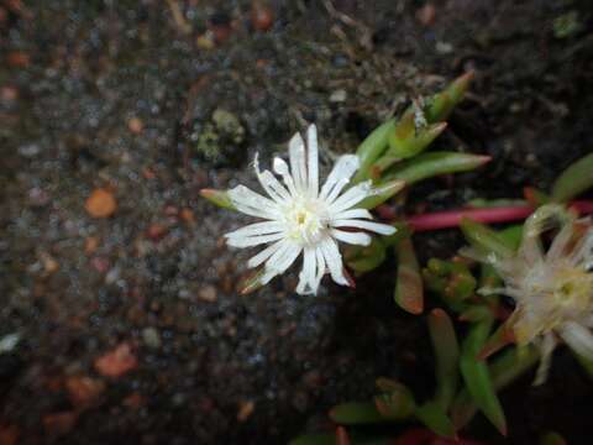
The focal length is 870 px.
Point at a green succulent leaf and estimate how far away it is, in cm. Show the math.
Pixel: (481, 376)
Endpoints: (472, 326), (500, 433)
Size in the image = √((500 - 472)² + (433 - 326)²) = 111 px
Actual size ≈ 1.4 cm
Distance = focal length × actual size / size in the image = 870 × 1.4 / 111 = 11.0 cm
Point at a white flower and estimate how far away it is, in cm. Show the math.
Pixel: (304, 215)
Endpoints: (258, 282), (346, 155)
Size in the image = √((346 - 258)² + (282 - 155)²) = 155 px
Actual size ≈ 1.8 cm
Distance = focal length × actual size / size in the image = 870 × 1.8 / 155 = 10.1 cm
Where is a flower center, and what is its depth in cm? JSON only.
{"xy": [305, 223], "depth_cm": 9.8}
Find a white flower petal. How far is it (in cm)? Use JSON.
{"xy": [313, 160], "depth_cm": 10.0}
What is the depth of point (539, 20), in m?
0.131
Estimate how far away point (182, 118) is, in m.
0.128
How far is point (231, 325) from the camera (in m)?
0.124
